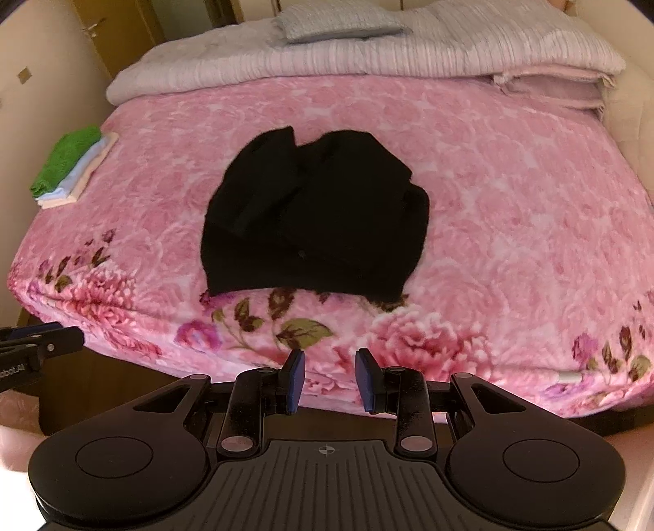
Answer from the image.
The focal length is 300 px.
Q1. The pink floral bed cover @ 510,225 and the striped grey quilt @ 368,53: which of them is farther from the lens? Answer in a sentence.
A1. Seen from the camera, of the pink floral bed cover @ 510,225 and the striped grey quilt @ 368,53 the further one is the striped grey quilt.

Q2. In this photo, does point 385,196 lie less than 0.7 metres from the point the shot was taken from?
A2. yes

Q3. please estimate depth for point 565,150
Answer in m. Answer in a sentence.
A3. The range from the camera to point 565,150 is 0.58 metres.

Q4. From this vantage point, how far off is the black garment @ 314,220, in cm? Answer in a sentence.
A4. Relative to the camera, the black garment @ 314,220 sits at a depth of 49 centimetres.

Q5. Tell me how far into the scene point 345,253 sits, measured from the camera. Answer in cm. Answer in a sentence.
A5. Point 345,253 is at a depth of 48 centimetres.

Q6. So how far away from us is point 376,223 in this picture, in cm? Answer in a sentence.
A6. Seen from the camera, point 376,223 lies at a depth of 49 centimetres.

